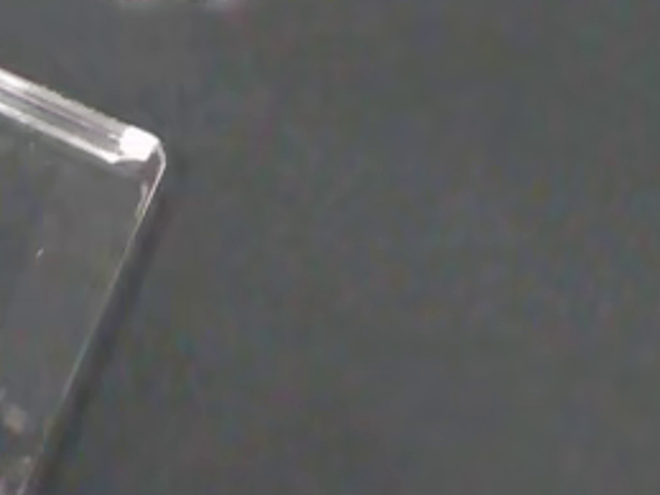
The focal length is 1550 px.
Where along the depth axis is the spot at pixel (633, 276), counting from the camera?
Options: 0.395 m | 0.645 m
0.395 m
Where along the depth axis is the spot at pixel (508, 223), counting from the camera?
Options: 0.668 m | 0.228 m | 0.391 m | 0.134 m
0.391 m
Where along the depth axis is the spot at pixel (192, 358), counting from the camera?
Options: 0.350 m | 0.170 m
0.350 m
Where along the depth axis is the spot at pixel (444, 167), counting from the camera?
Options: 0.392 m | 1.473 m | 0.759 m
0.392 m
